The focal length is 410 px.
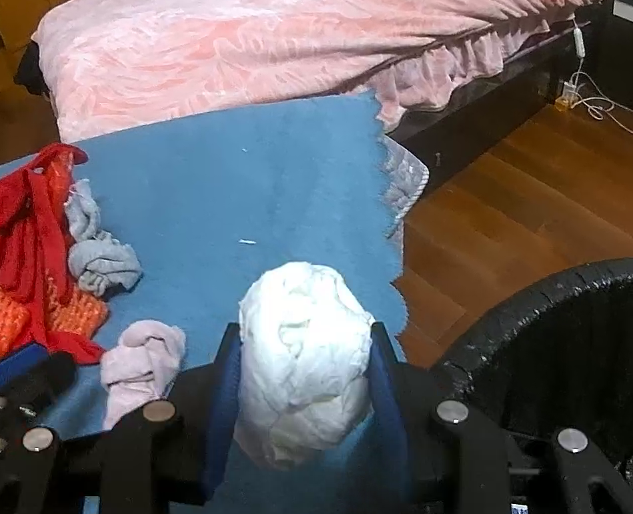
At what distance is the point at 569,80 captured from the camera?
3.965 ft

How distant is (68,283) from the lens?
0.228 meters

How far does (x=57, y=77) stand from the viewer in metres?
0.547

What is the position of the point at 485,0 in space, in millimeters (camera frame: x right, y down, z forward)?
(403, -596, 762)

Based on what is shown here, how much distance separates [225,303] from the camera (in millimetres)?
236

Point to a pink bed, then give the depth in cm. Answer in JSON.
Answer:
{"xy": [303, 18], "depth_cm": 60.8}

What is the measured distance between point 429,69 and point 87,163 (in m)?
0.684

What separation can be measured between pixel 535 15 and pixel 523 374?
1134 millimetres

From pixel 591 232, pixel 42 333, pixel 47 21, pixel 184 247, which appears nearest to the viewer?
pixel 42 333

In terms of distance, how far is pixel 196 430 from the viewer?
2.92 inches

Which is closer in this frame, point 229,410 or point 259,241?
point 229,410

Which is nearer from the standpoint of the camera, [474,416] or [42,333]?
[474,416]

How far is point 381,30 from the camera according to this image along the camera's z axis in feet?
2.146

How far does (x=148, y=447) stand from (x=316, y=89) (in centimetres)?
61.8

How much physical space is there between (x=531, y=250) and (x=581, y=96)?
87.6 cm

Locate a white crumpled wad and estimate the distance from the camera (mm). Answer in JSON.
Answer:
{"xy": [303, 364], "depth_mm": 97}

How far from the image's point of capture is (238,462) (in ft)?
0.560

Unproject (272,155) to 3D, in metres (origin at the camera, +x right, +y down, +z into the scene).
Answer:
(-0.037, -0.085, 0.334)

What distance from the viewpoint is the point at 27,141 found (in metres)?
1.720
